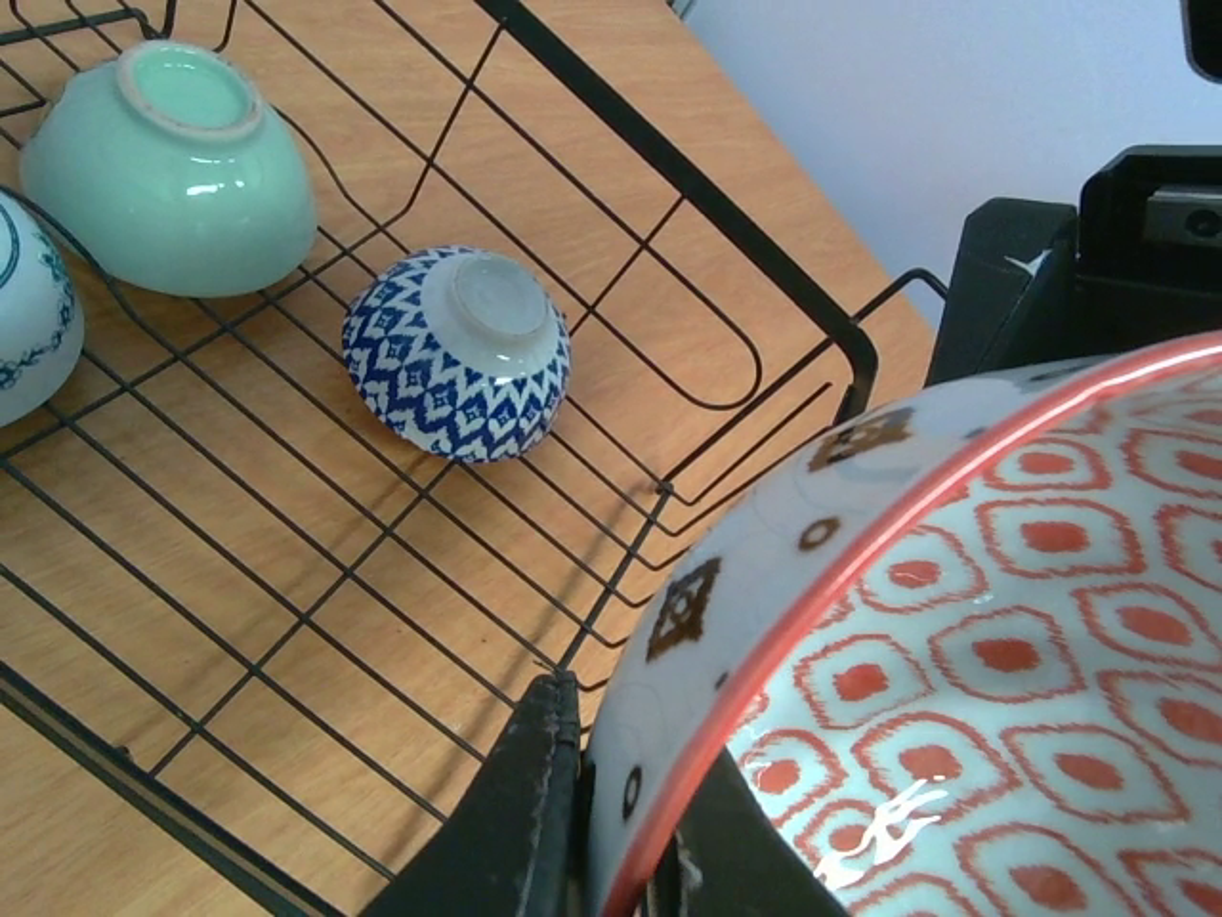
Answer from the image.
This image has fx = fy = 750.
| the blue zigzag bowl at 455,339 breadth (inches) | 4 |
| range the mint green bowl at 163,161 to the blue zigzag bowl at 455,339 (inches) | 5 |
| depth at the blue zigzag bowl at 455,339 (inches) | 13 |
